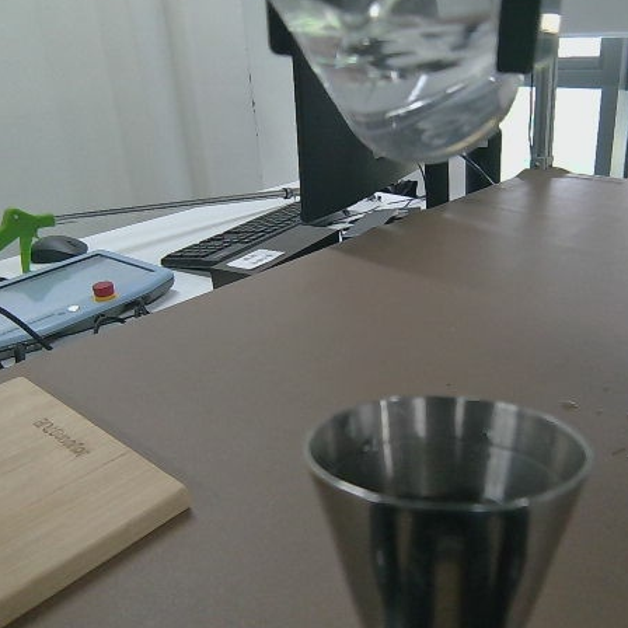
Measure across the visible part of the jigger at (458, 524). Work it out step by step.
Real span: about 3.6 cm
Edge pixels: (330, 524), (565, 524)
Span in pixels = 565 - 330 = 235 px
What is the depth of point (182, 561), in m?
0.375
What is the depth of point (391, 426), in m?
0.129
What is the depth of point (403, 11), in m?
0.126
